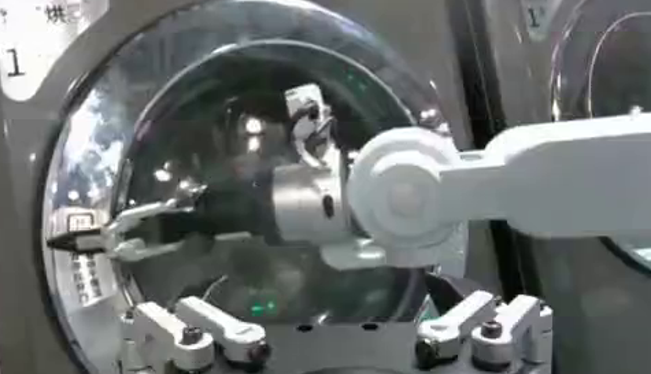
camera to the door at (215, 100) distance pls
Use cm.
56.9
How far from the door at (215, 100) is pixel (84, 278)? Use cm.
25.7
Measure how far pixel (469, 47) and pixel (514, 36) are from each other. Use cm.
7.6
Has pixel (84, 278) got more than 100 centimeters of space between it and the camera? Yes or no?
no
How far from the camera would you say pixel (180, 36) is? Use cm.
51.7
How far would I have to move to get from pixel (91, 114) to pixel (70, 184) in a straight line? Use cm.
7.8
